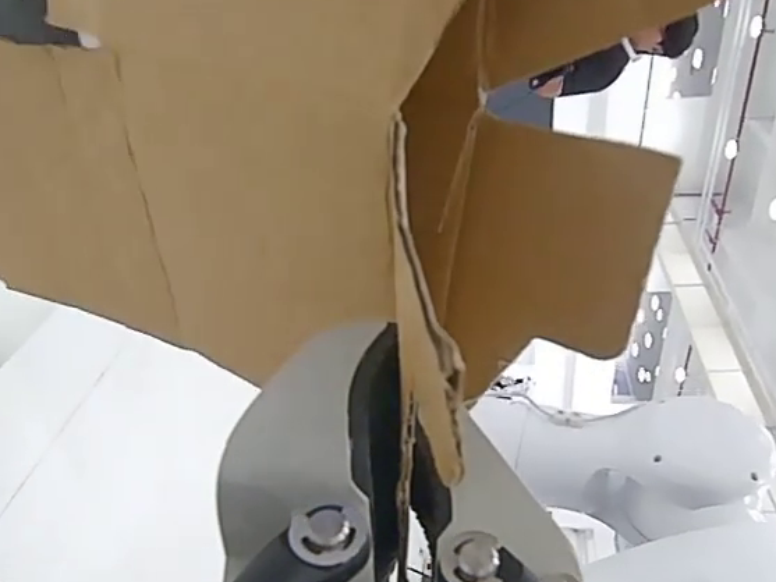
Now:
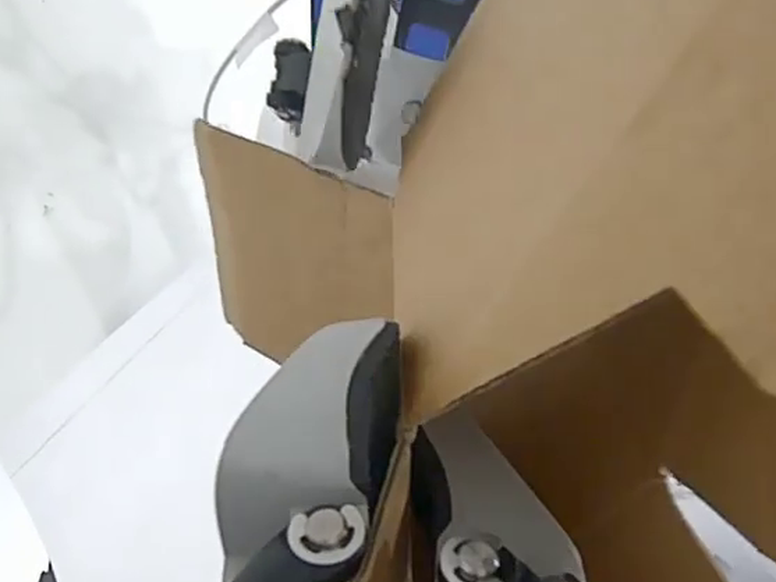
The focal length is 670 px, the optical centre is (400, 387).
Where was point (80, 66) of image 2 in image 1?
out of view
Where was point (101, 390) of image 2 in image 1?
[58, 443]
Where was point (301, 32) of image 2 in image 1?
hidden
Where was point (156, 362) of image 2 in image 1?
[110, 405]
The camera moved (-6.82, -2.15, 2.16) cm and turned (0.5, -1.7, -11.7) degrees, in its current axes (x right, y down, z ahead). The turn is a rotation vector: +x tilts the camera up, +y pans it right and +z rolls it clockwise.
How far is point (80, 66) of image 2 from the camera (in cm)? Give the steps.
In image 1: out of view, so can't triangulate
Depth ≈ 34.3 cm
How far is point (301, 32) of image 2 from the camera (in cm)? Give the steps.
In image 1: hidden, so can't triangulate
Depth ≈ 58.5 cm
